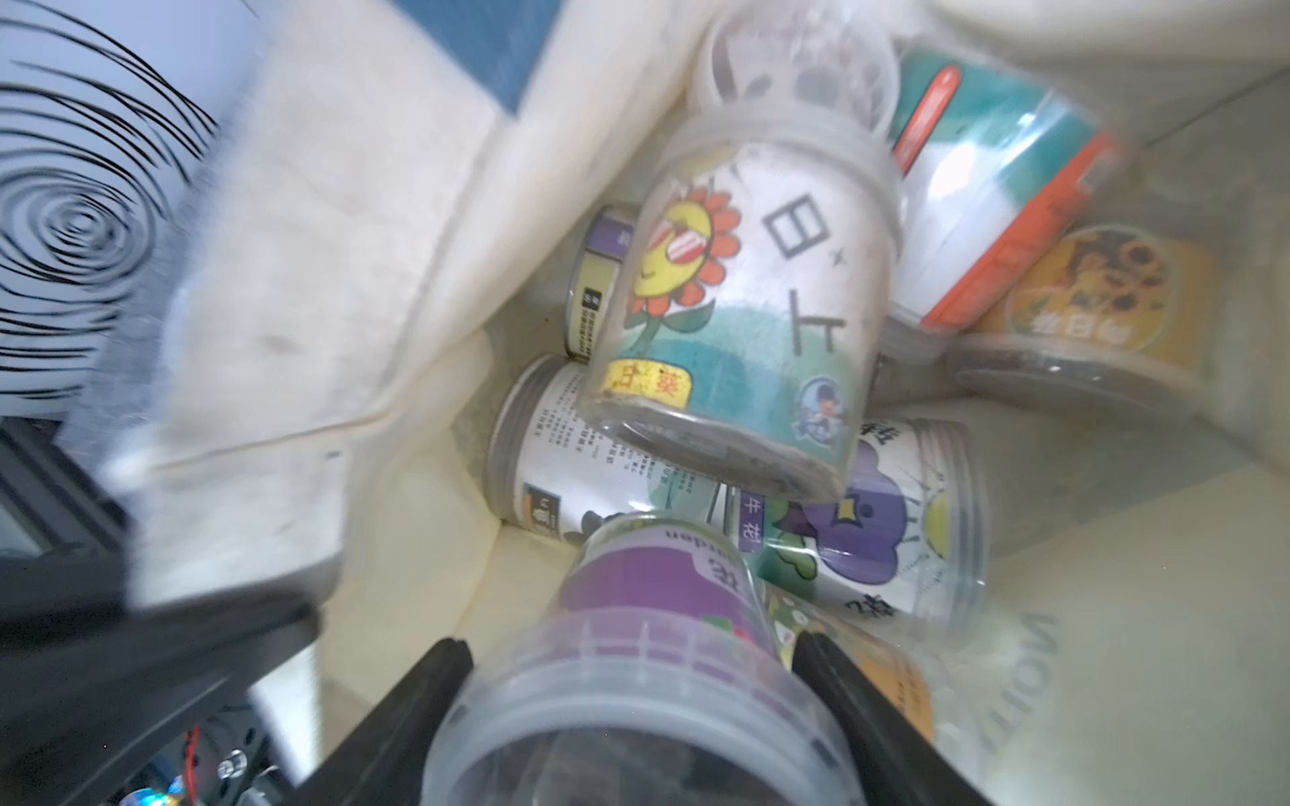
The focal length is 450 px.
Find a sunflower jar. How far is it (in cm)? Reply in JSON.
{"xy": [740, 314], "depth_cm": 11.0}
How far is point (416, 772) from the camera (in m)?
0.072
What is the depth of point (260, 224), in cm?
6.6
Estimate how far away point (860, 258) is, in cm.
11.8
